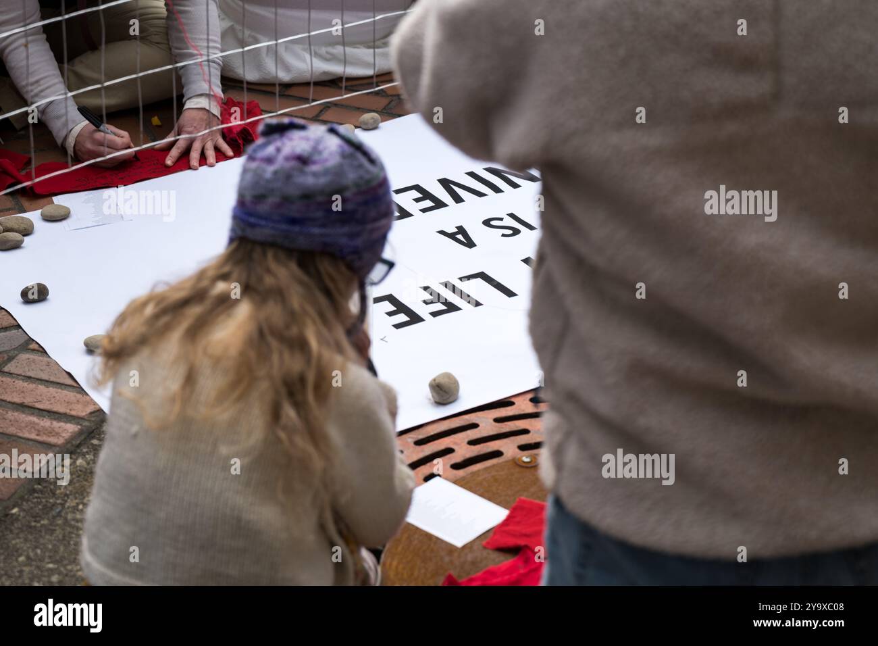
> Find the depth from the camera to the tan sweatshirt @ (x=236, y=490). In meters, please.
2.122 meters.
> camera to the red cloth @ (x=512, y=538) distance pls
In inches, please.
110.2 inches or so.
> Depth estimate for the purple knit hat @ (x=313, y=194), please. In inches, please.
Close to 84.7 inches.
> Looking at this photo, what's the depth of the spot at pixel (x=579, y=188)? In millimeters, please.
Estimated at 1861 millimeters.
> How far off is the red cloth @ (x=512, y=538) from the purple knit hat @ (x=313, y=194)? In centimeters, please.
I'd say 90.9 centimeters.
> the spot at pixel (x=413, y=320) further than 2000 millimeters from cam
Yep.
